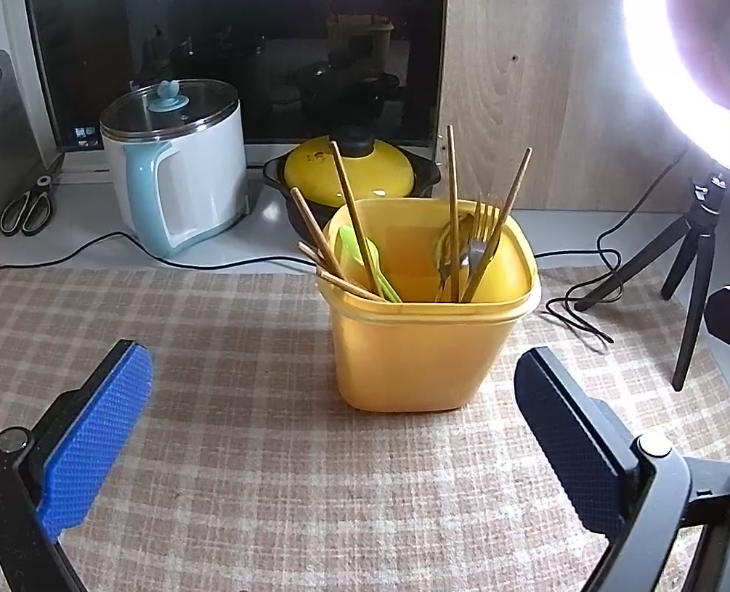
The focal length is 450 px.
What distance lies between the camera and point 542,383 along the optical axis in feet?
0.299

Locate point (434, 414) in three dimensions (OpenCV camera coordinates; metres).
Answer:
(0.058, 0.100, 0.362)

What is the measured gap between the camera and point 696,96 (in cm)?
25.7

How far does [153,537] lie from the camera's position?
264mm

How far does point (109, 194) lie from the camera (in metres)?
0.558

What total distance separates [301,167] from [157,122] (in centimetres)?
16.2

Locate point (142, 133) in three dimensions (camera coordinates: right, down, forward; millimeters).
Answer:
(-219, -154, 380)

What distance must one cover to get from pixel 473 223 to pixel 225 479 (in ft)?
0.887

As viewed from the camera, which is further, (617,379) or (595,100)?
(595,100)

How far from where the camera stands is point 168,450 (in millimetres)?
316

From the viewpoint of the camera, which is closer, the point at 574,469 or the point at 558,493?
the point at 574,469

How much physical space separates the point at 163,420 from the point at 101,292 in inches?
7.18

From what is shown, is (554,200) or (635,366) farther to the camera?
(554,200)

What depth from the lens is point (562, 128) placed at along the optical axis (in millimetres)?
513

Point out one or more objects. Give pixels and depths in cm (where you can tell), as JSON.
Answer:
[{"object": "yellow container", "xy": [429, 330], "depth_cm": 27.0}, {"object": "yellow-lidded black pot", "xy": [357, 173]}, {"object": "checked cloth", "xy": [219, 330], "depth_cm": 40.8}, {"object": "worktop", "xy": [255, 490], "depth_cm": 30.4}]

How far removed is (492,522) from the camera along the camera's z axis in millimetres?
295

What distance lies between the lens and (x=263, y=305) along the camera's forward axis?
43.5 centimetres

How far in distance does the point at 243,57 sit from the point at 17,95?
0.364m
